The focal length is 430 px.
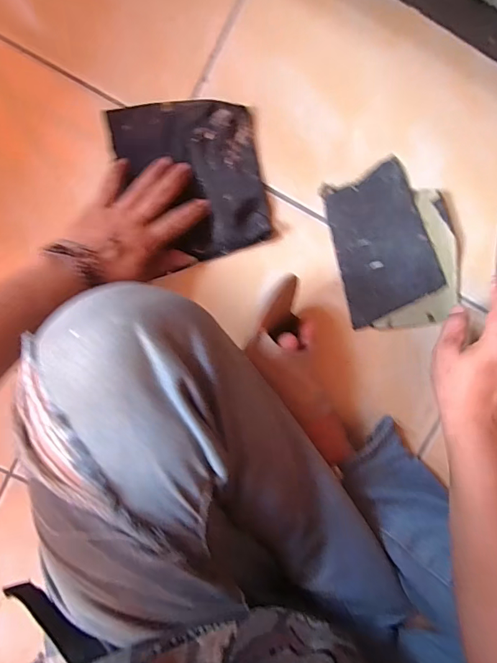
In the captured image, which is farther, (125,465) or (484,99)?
(484,99)

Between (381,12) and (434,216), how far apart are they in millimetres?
206

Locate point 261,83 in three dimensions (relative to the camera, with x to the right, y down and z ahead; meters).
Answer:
(0.013, -0.248, 0.428)

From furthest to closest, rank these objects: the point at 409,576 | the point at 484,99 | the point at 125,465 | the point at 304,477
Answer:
the point at 484,99
the point at 409,576
the point at 304,477
the point at 125,465

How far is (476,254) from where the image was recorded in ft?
1.521

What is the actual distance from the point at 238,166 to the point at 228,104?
0.059 meters

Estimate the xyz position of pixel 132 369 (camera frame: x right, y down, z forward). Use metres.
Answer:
(-0.064, 0.021, 0.235)

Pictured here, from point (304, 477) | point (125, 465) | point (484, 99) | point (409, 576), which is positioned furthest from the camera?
point (484, 99)

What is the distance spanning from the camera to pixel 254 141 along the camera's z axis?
432 millimetres

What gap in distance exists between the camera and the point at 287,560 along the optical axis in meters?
0.369

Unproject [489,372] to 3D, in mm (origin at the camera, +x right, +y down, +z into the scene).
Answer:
(211, 36, 375)

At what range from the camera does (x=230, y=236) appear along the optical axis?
1.420ft

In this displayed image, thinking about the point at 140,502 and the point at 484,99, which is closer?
the point at 140,502

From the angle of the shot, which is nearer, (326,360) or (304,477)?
(304,477)

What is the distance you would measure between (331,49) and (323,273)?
0.724 ft

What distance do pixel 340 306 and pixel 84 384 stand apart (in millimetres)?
296

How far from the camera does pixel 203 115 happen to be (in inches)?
16.67

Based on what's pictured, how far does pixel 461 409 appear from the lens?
0.384 metres

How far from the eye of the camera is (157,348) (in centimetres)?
24.0

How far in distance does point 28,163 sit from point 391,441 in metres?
0.466

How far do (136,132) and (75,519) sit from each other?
0.353m

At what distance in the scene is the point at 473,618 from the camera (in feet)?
1.122

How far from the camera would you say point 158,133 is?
16.80 inches
